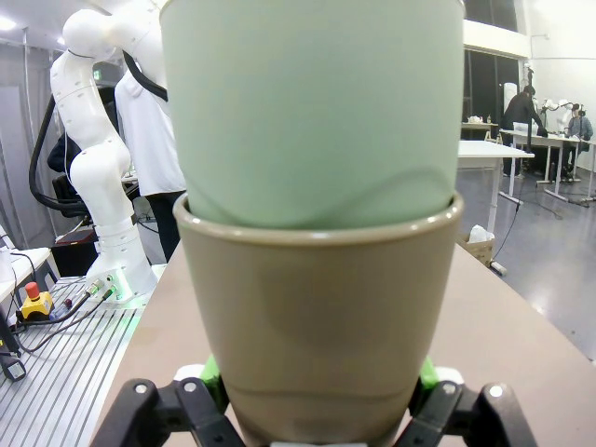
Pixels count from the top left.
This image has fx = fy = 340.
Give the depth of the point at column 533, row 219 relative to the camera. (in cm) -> 239.4 cm.
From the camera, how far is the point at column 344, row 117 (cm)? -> 6.0 cm.
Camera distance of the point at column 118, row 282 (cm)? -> 81.2 cm.
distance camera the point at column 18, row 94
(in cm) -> 245.6 cm.
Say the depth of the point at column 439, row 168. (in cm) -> 6.9 cm.
